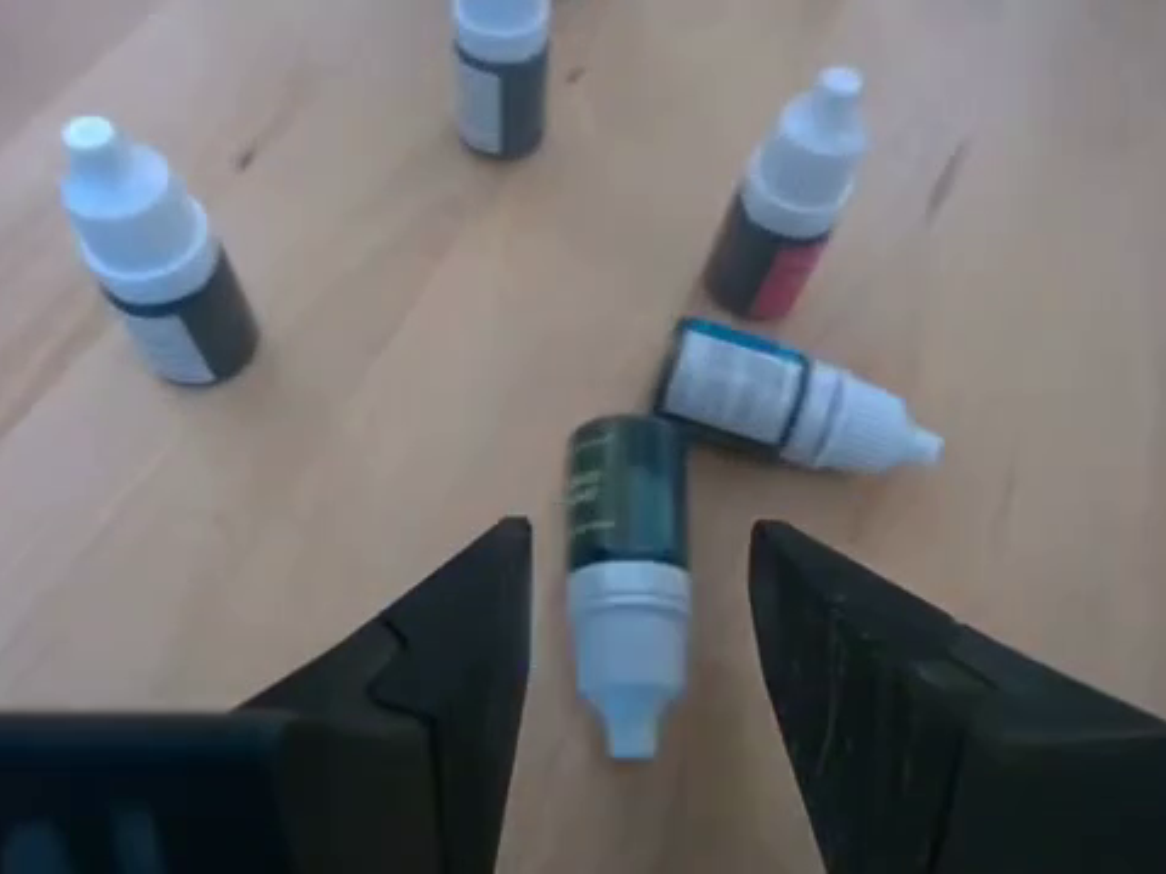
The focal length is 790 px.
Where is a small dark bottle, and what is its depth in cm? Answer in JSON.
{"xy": [151, 251], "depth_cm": 10.7}
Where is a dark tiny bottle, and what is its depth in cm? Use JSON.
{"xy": [496, 44], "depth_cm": 14.3}
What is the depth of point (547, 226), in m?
0.16
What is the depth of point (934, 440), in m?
0.13
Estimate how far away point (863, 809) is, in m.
0.08
